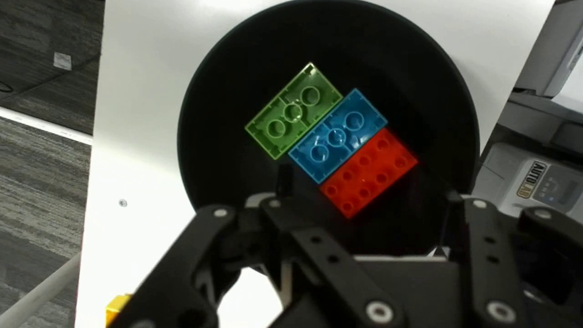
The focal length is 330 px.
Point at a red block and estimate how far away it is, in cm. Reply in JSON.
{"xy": [383, 160], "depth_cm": 21.0}
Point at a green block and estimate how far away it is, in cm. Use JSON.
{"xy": [308, 97], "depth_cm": 21.7}
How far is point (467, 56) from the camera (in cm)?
22.5
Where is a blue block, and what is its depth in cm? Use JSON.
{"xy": [353, 122], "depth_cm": 21.3}
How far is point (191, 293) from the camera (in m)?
0.081
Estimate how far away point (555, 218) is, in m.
0.113
